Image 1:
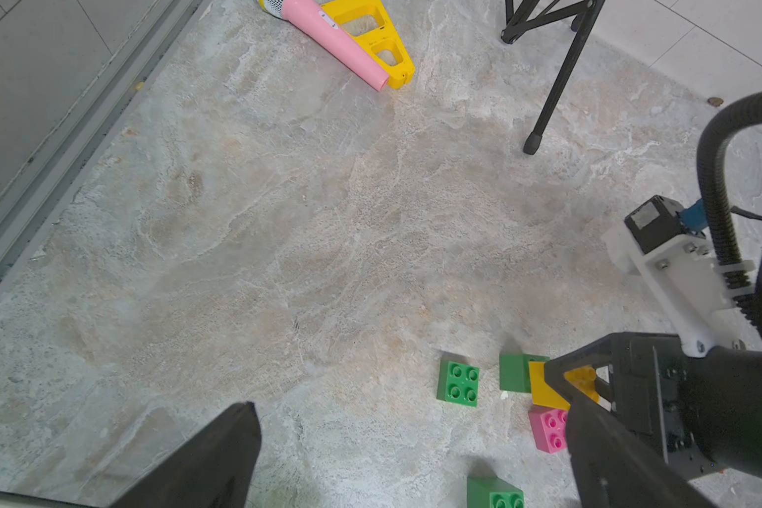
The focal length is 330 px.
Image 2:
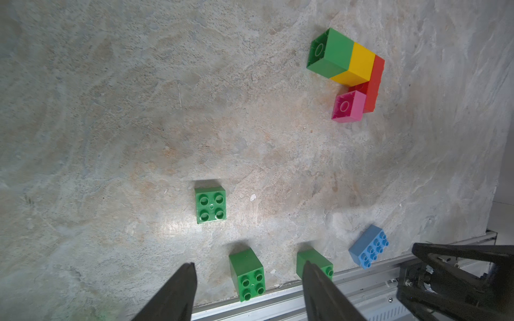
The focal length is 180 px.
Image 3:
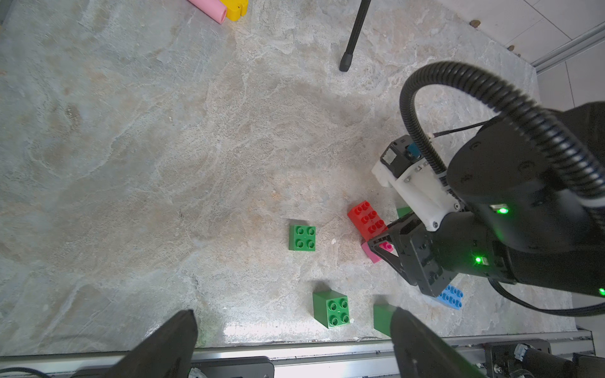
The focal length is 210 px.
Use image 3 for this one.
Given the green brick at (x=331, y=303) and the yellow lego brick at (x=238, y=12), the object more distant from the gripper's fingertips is the yellow lego brick.
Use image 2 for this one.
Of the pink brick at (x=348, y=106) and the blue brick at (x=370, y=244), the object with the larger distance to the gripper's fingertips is the blue brick.
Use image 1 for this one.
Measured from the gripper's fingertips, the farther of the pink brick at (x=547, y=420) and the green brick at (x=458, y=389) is the pink brick.
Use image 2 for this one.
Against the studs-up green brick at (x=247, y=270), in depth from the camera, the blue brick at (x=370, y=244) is farther.
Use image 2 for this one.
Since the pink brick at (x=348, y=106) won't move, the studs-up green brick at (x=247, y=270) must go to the right in the image to meet it.
